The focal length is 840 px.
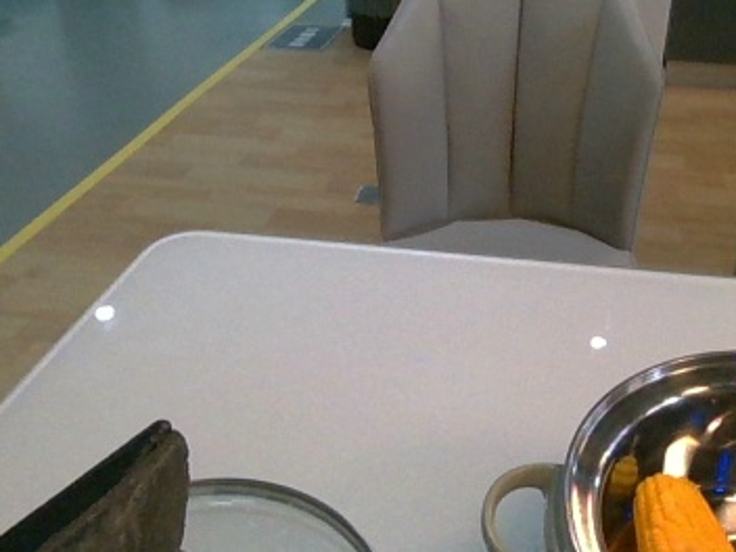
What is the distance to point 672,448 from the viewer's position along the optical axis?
43.2cm

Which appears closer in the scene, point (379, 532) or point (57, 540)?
point (57, 540)

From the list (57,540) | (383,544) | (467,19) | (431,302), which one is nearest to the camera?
(57,540)

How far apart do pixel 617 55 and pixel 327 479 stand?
0.969 m

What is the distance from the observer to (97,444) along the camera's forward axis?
638 millimetres

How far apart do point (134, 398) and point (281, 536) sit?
0.667 feet

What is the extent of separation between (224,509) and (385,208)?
0.963 metres

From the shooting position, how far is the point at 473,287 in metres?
0.798

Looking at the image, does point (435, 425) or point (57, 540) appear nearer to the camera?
point (57, 540)

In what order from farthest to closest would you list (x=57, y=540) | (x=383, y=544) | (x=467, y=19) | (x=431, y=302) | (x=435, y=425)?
(x=467, y=19) > (x=431, y=302) > (x=435, y=425) > (x=383, y=544) > (x=57, y=540)

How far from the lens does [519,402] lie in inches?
25.66

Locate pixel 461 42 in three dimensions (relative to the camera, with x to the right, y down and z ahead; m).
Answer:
(0.157, -0.390, 1.391)

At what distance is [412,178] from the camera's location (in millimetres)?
1457

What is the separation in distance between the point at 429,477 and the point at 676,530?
0.225 metres

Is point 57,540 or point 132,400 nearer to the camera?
point 57,540

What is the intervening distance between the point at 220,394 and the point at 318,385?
78 mm

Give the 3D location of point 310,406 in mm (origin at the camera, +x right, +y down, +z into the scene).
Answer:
(-44, 102, 662)

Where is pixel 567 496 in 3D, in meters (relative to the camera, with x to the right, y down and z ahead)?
(0.092, 0.101, 0.375)

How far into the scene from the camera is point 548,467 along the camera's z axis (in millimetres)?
400

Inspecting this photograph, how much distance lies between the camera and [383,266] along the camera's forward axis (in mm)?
841

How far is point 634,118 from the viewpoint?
131.2 centimetres

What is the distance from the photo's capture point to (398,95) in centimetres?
137.6

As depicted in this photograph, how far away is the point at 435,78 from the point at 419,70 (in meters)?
0.041
